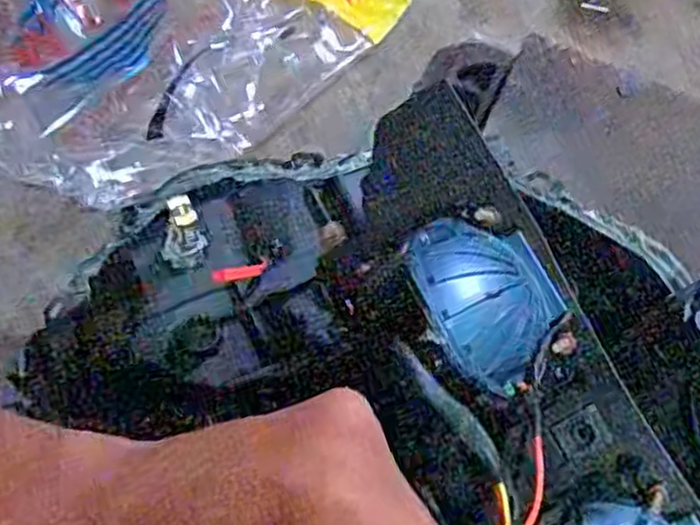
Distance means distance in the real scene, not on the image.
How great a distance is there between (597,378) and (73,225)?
0.567 metres

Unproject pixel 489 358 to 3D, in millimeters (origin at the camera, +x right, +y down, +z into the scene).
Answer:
(46, 31, 238)

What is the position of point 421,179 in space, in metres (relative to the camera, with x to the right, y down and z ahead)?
(0.030, -0.035, 0.297)

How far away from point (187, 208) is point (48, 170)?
17.33 inches

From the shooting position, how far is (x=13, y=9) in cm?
76.8

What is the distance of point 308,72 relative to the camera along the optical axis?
0.771 metres

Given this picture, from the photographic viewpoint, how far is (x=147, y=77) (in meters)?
0.719

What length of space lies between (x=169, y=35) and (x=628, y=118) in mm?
493

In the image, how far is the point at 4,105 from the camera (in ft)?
2.324

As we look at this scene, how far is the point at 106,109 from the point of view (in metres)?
0.718

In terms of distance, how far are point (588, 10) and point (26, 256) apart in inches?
26.39

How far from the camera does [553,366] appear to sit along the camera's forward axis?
0.246 metres

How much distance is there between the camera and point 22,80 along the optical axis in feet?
2.360

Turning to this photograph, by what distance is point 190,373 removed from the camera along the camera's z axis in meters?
0.309

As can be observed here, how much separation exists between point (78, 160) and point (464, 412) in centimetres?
55.0

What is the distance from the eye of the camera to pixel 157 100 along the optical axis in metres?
0.711

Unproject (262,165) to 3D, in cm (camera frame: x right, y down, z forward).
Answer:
(-4.1, -4.8, 35.4)
